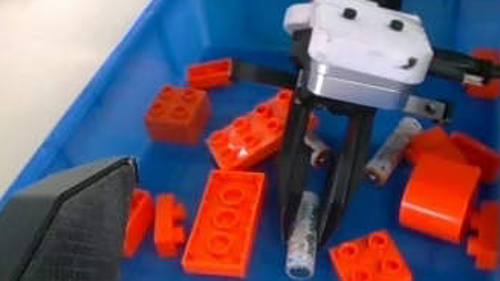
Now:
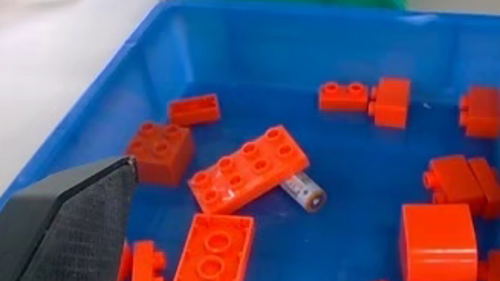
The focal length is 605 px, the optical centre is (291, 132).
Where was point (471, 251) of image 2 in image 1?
[464, 201]
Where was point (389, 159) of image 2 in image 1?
[393, 118]
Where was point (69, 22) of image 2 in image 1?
out of view
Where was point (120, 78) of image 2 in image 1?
[140, 45]
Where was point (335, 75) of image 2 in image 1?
hidden
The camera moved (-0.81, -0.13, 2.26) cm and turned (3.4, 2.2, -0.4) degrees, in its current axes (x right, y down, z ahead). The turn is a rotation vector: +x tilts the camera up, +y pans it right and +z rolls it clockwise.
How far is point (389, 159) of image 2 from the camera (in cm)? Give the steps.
Same point in image 1: (393, 118)
Lens distortion: small
With the camera's turn undone = (393, 118) rotated by (-3.4, -2.2, 0.4) degrees = (369, 155)
Parallax in x = 369 - 389 = -20 px
Pixels from centre = 369 - 291 = 78 px
Depth = (focal length * move right - pixels from centre * move ahead) / parallax = (605 * (-0.81) - 78 * 2.26) / (-20) = (-490.05 - 176.28) / (-20) = -666.33 / (-20) = 33.3 cm
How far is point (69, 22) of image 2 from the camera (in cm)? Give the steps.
Same point in image 1: out of view, so can't triangulate
Depth by eye: about 51.3 cm
